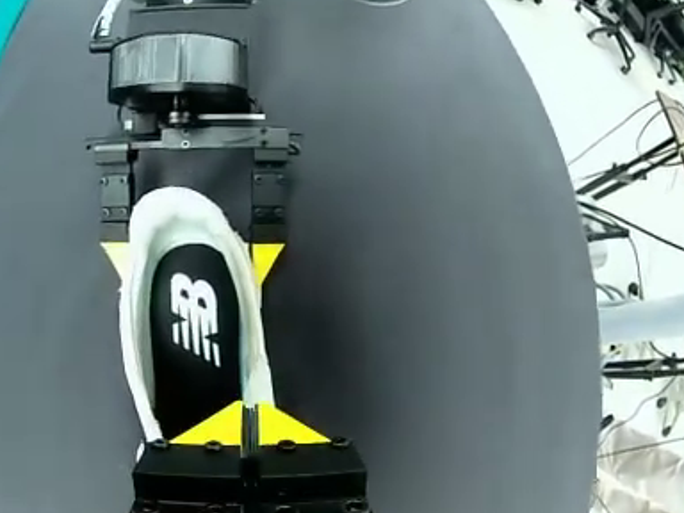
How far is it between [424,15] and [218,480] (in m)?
0.51

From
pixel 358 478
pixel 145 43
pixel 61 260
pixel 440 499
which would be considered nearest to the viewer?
pixel 358 478

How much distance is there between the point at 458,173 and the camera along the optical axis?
0.35 meters

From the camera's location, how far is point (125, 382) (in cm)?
23.5

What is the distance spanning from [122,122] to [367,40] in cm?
28.5

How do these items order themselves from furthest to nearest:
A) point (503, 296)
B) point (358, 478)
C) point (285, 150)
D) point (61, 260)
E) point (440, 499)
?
point (503, 296), point (440, 499), point (61, 260), point (285, 150), point (358, 478)

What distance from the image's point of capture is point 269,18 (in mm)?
347

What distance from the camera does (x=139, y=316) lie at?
0.19 meters

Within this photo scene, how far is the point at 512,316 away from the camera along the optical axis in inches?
12.84

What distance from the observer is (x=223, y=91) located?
0.490 ft

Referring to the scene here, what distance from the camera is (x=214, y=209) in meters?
0.18

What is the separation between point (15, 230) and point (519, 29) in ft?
7.76

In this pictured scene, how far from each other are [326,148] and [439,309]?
0.17m

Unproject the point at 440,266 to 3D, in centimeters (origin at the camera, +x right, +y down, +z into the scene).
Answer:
(8.6, 0.8, 31.8)

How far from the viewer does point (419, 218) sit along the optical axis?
0.32 meters

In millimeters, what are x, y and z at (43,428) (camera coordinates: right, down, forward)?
(-227, 141, 205)

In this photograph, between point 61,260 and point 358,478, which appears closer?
point 358,478

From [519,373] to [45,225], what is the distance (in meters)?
0.44

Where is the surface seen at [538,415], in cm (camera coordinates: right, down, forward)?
(20.4, 15.0, 31.3)

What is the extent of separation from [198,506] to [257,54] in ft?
1.22

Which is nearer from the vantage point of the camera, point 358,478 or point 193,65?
point 358,478

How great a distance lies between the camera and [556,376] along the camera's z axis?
1.072 feet
